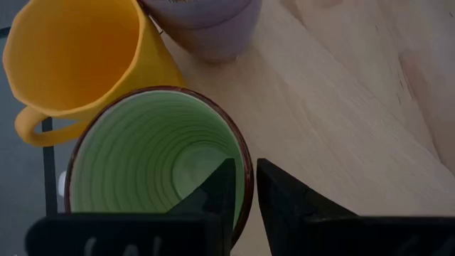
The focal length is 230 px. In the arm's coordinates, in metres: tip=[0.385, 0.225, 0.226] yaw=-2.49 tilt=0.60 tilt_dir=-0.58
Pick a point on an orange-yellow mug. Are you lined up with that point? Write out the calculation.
Orange-yellow mug: pixel (86, 53)
Spot straight below the gripper: (250, 170)
Offset right in the image ≈ -0.111 m
Offset up in the image ≈ 0.080 m
Image right, in the arm's axes = (cos(yaw), sin(yaw)) = (cos(-2.49), sin(-2.49)) = (-0.795, -0.606)
Image up, in the arm's axes = (-sin(yaw), cos(yaw)) = (0.606, -0.795)
Move = offset right · image right + offset up · image up = -0.111 · (-0.795, -0.606) + 0.080 · (0.606, -0.795) = (0.137, 0.004) m
Target = tip + move = (0.385, 0.225) + (0.137, 0.004) = (0.522, 0.229) m
Distance to move = √(0.137² + 0.004²) = 0.137 m
Lined up (within 0.02 m)? 0.137 ≥ 0.02, so no
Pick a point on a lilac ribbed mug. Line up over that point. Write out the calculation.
Lilac ribbed mug: pixel (209, 25)
Spot straight below the gripper: (250, 170)
Offset right in the image ≈ -0.024 m
Offset up in the image ≈ 0.089 m
Image right, in the arm's axes = (cos(yaw), sin(yaw)) = (cos(-2.49), sin(-2.49)) = (-0.795, -0.606)
Image up, in the arm's axes = (-sin(yaw), cos(yaw)) = (0.606, -0.795)
Move = offset right · image right + offset up · image up = -0.024 · (-0.795, -0.606) + 0.089 · (0.606, -0.795) = (0.073, -0.056) m
Target = tip + move = (0.385, 0.225) + (0.073, -0.056) = (0.458, 0.169) m
Distance to move = √(0.073² + (-0.056)²) = 0.092 m
Lined up before moving (within 0.02 m)? 0.092 ≥ 0.02, so no
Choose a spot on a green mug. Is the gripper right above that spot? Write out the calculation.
Green mug: pixel (158, 139)
Spot straight below the gripper: (250, 170)
Offset right in the image ≈ -0.061 m
Offset up in the image ≈ 0.021 m
Image right, in the arm's axes = (cos(yaw), sin(yaw)) = (cos(-2.49), sin(-2.49)) = (-0.795, -0.606)
Image up, in the arm's axes = (-sin(yaw), cos(yaw)) = (0.606, -0.795)
Move = offset right · image right + offset up · image up = -0.061 · (-0.795, -0.606) + 0.021 · (0.606, -0.795) = (0.061, 0.020) m
Target = tip + move = (0.385, 0.225) + (0.061, 0.020) = (0.446, 0.245) m
Distance to move = √(0.061² + 0.020²) = 0.064 m
Lined up (within 0.02 m)? 0.064 ≥ 0.02, so no
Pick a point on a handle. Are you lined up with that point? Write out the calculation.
Handle: pixel (30, 116)
Spot straight below the gripper: (250, 170)
Offset right in the image ≈ -0.126 m
Offset up in the image ≈ 0.032 m
Image right, in the arm's axes = (cos(yaw), sin(yaw)) = (cos(-2.49), sin(-2.49)) = (-0.795, -0.606)
Image up, in the arm's axes = (-sin(yaw), cos(yaw)) = (0.606, -0.795)
Move = offset right · image right + offset up · image up = -0.126 · (-0.795, -0.606) + 0.032 · (0.606, -0.795) = (0.120, 0.051) m
Target = tip + move = (0.385, 0.225) + (0.120, 0.051) = (0.505, 0.276) m
Distance to move = √(0.120² + 0.051²) = 0.130 m
Lined up (within 0.02 m)? 0.130 ≥ 0.02, so no
